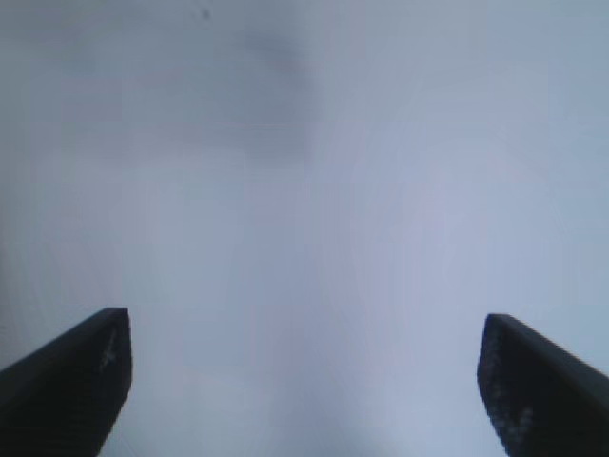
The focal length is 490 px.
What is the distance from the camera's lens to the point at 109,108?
0.233 m

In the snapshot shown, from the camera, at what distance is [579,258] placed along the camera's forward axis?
0.257 meters

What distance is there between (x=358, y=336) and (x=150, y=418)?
128mm

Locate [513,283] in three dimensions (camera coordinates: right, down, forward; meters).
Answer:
(0.109, 0.035, 0.261)

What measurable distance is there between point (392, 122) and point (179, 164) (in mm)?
106

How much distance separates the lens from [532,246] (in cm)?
25.5

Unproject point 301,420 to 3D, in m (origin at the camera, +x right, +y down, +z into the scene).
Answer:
(-0.004, 0.117, 0.282)

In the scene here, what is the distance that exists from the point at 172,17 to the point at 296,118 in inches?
2.83

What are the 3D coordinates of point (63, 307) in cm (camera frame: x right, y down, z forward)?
(-12.9, 4.7, 26.0)

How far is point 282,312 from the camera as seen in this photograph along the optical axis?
26.3cm

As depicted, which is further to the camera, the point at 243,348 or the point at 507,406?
the point at 243,348

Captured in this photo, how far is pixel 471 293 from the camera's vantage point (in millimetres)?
262

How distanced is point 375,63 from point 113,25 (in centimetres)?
12.1

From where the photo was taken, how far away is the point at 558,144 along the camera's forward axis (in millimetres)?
240

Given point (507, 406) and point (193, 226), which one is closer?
point (507, 406)

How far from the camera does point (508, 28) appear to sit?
0.226 meters

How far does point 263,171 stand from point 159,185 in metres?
0.052

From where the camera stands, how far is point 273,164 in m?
0.241

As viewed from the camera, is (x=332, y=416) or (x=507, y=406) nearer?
(x=507, y=406)

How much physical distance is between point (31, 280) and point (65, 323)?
1.12 inches

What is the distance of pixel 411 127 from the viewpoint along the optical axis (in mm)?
237
